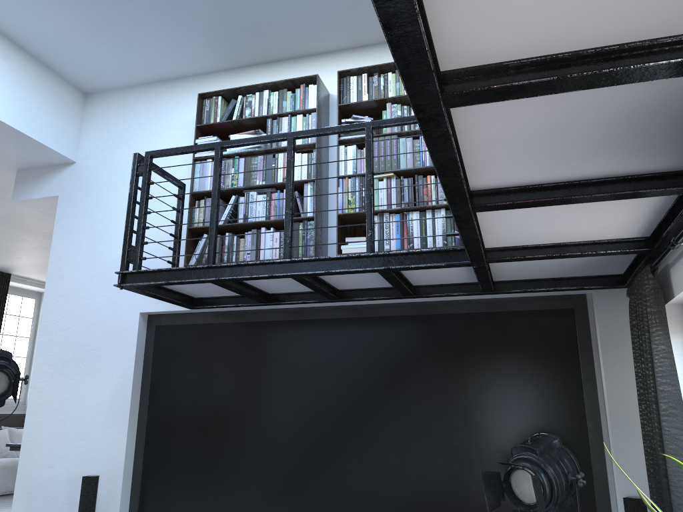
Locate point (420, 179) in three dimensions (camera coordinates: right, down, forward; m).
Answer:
(0.55, -0.37, 4.09)

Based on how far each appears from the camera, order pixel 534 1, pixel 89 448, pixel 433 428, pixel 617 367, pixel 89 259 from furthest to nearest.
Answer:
1. pixel 89 259
2. pixel 89 448
3. pixel 433 428
4. pixel 617 367
5. pixel 534 1

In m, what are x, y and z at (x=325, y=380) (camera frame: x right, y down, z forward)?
(-0.11, 1.07, 4.27)

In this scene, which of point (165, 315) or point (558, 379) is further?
point (165, 315)

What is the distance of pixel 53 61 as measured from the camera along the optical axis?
16.6 feet

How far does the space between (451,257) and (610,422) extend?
1.49 meters

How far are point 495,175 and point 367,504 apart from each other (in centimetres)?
273

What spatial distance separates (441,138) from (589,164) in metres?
0.69

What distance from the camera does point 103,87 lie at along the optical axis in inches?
215

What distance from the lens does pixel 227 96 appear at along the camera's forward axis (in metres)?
4.84

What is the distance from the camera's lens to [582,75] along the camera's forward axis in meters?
1.40

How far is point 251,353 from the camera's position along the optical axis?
4494 mm

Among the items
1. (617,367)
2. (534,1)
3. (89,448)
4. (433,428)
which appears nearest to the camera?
(534,1)

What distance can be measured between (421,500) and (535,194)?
97.9 inches

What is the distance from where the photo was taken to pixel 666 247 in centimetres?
281

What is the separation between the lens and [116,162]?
524 centimetres

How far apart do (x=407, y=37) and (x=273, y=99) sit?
11.6ft

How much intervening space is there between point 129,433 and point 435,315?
98.1 inches

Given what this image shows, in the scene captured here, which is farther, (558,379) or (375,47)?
(375,47)

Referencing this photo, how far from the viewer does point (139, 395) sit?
4656 millimetres

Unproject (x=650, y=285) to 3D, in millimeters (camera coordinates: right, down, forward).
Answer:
(1524, 263, 2914)

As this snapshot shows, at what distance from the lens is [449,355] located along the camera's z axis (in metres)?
4.07

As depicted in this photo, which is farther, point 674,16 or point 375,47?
point 375,47
